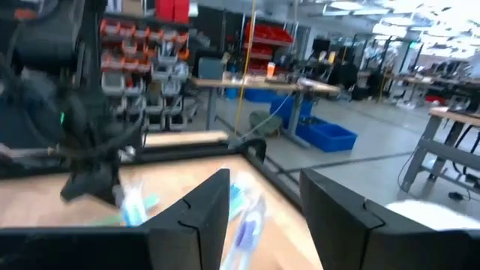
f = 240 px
Input: Please give the horizontal and the vertical move that line up the jaws with the blue-bristled toothbrush @ <249, 232>.
Output: 0.003 m left, then 0.106 m down
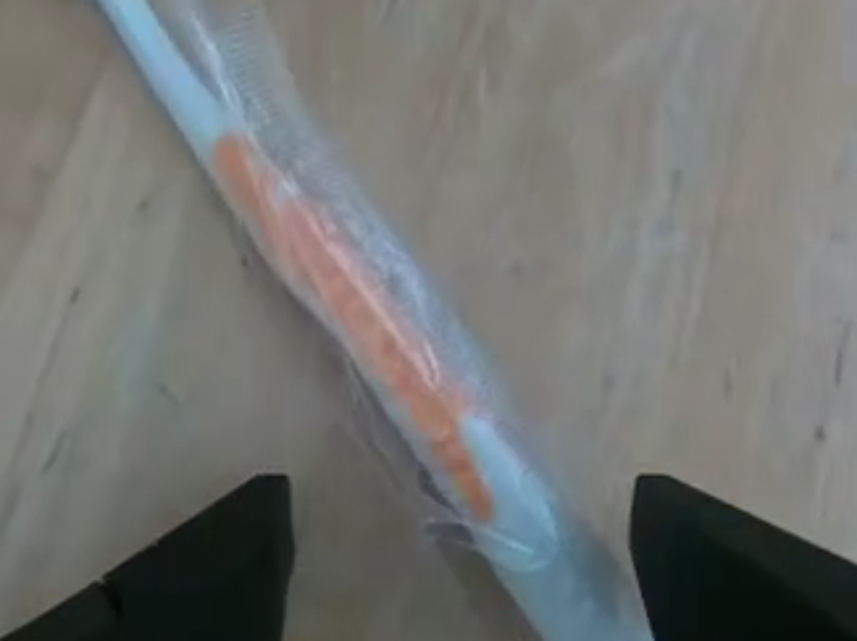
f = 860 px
Input: Please give the horizontal and the vertical move that line up the jaws with the toothbrush @ <553, 566>.
Output: 0.011 m right, then 0.002 m down
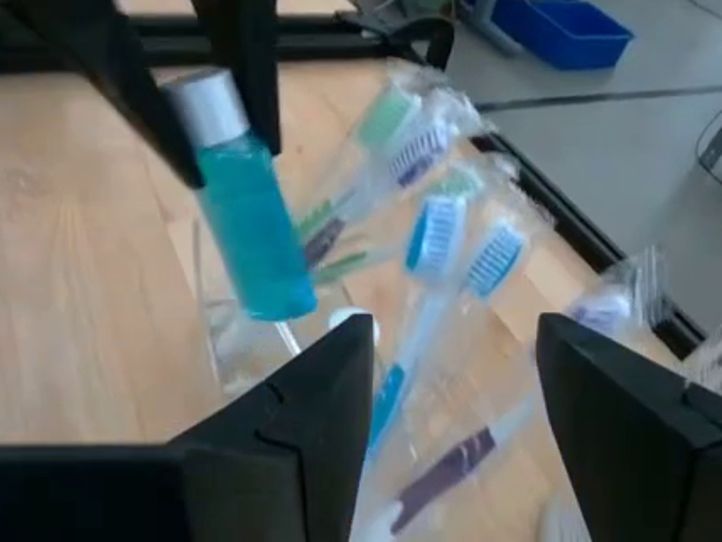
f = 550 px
Input: Please give the horizontal and the vertical move that line up the jaws with the blue bottle @ <240, 198>.
Output: 0.063 m left, then 0.006 m up
